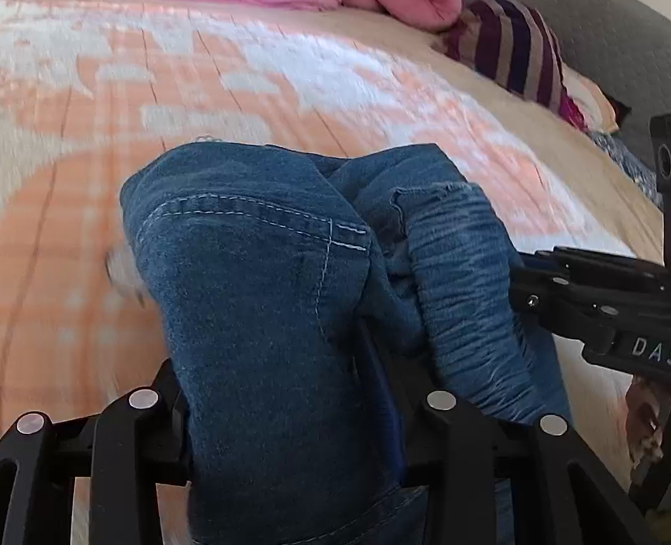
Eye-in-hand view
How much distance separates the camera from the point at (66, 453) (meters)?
~0.059 m
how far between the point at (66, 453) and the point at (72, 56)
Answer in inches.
~15.8 in
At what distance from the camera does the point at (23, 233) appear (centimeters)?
~15.8 cm
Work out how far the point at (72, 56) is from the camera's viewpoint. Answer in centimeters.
~28.3 cm
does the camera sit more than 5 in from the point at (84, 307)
Yep
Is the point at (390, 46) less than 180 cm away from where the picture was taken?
Yep
